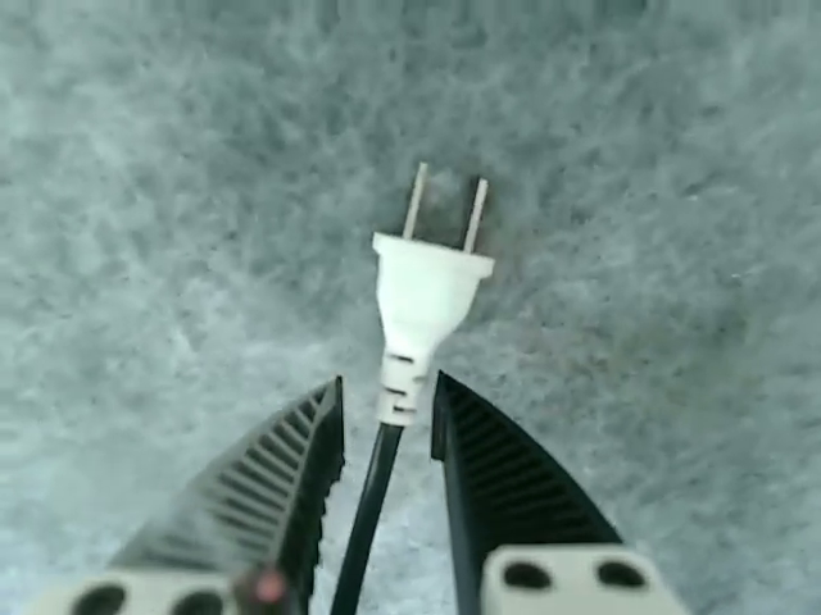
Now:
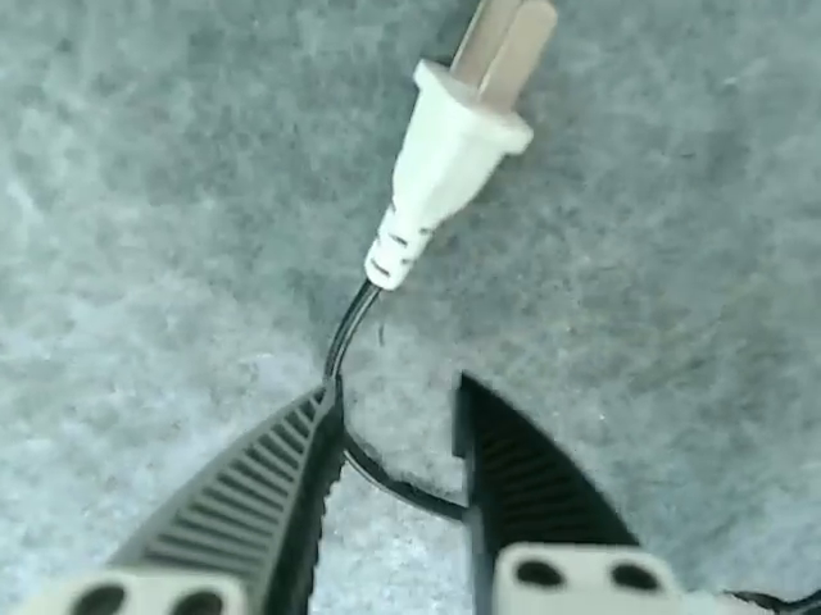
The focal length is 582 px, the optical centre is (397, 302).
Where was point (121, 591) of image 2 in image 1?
on the gripper
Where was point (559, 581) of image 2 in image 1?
on the gripper
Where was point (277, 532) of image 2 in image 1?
on the gripper
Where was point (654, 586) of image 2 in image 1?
on the gripper
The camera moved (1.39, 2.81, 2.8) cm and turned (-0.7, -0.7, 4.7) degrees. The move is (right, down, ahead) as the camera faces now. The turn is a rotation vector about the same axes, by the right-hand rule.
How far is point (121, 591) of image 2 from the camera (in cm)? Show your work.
In image 1: it moves with the camera, so can't triangulate
Depth ~ 7.1 cm
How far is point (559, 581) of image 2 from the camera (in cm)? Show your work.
In image 1: it moves with the camera, so can't triangulate
Depth ~ 7.4 cm
